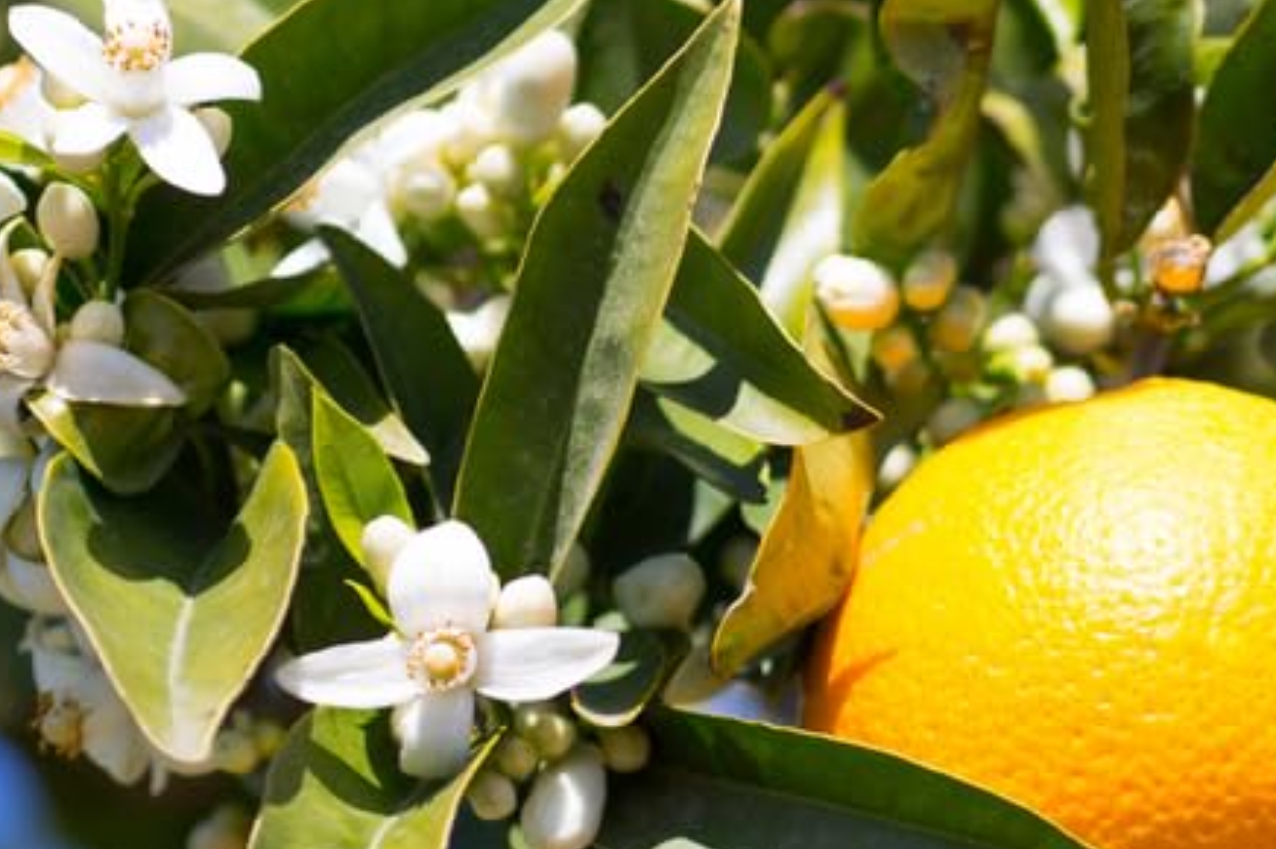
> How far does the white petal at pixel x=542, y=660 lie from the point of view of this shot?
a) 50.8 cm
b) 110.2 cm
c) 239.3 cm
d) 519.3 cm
a)
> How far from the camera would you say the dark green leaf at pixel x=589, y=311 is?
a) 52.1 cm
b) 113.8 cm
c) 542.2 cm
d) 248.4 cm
a)
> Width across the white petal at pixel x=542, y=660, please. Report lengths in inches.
0.3 in
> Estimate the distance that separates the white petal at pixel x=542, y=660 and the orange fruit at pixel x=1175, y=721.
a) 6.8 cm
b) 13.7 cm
a)
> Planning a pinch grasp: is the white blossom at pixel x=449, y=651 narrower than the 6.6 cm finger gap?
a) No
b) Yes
b)
